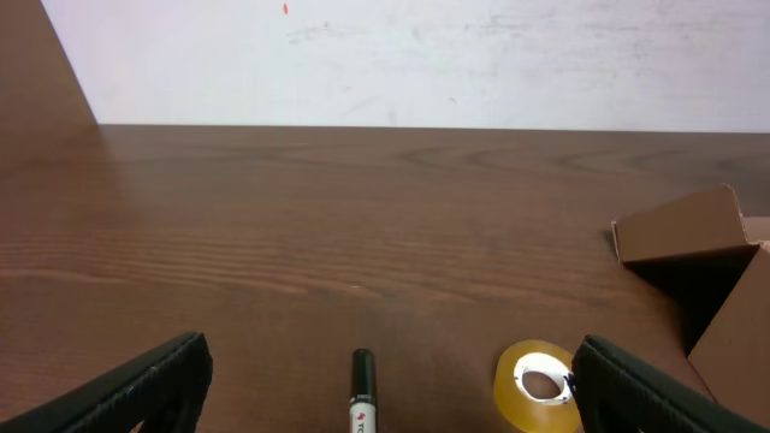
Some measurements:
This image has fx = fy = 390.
Answer right or left: where is the tape roll near (535, 414) relative to the black-capped marker near (362, 380) in the photo?
Answer: right
In this photo, is the box near (691, 245) on the right or the left side of the gripper?
Answer: right
vertically in the picture, does the tape roll near (535, 414) go down or up to reach the box near (691, 245)?
Answer: up
With respect to the picture, does the black-capped marker near (362, 380) head down or up to reach the box near (691, 245)?
Answer: up
